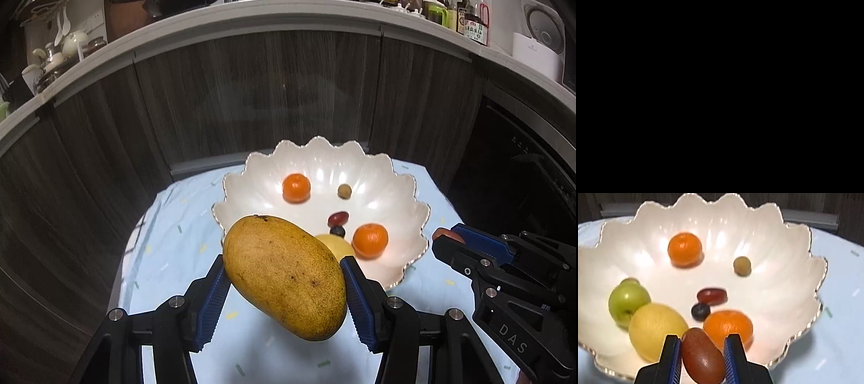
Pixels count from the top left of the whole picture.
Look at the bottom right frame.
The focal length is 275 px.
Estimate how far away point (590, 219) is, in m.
0.701
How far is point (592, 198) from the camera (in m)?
0.649
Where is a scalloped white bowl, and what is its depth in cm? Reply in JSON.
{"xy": [795, 272], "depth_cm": 29.1}
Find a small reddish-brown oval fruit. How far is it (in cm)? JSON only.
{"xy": [703, 357], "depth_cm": 11.0}
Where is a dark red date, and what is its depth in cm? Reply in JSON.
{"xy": [711, 295], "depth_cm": 29.8}
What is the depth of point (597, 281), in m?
0.317
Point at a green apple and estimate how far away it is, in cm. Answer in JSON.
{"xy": [628, 301], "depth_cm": 27.0}
